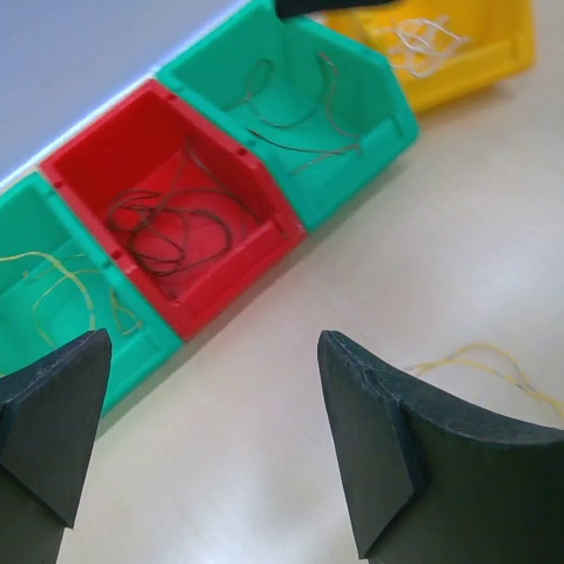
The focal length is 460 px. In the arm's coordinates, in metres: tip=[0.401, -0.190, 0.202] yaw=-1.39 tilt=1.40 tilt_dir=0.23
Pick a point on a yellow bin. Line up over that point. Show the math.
Yellow bin: at (448, 47)
Spot straight below the gripper: (294, 441)
Gap right in the image ≈ 0.165 m
Gap up in the image ≈ 0.327 m
Image right, in the arm's axes = (cos(yaw), sin(yaw)) = (cos(-1.39), sin(-1.39)) = (0.180, -0.984)
Image up, in the arm's axes = (-sin(yaw), cos(yaw)) = (0.984, 0.180)
Move = gap right × image right + gap up × image up = 0.165 × (0.180, -0.984) + 0.327 × (0.984, 0.180) = (0.351, -0.104) m
New position = tip + move = (0.401, -0.190) + (0.351, -0.104) = (0.752, -0.294) m
Length of the move = √(0.351² + (-0.104)²) = 0.366 m
Lined up to begin with (within 0.02 m)? 0.366 ≥ 0.02, so no
